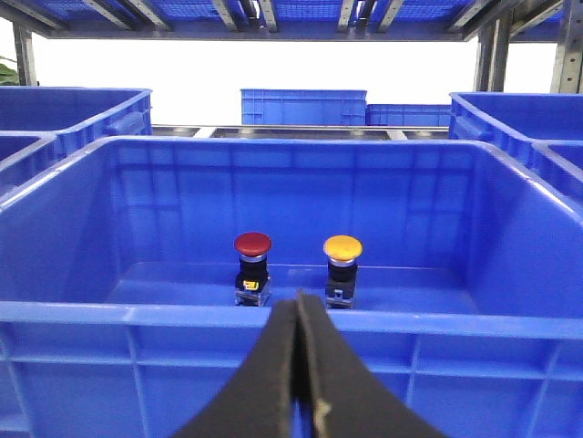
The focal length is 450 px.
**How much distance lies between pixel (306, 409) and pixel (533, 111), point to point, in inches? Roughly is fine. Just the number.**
34

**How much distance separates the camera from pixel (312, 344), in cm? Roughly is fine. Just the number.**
9

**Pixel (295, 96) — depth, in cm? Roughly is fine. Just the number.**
154

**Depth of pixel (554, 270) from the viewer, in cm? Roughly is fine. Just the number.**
34

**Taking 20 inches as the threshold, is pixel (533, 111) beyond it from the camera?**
yes

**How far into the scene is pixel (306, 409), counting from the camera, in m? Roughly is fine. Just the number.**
0.09

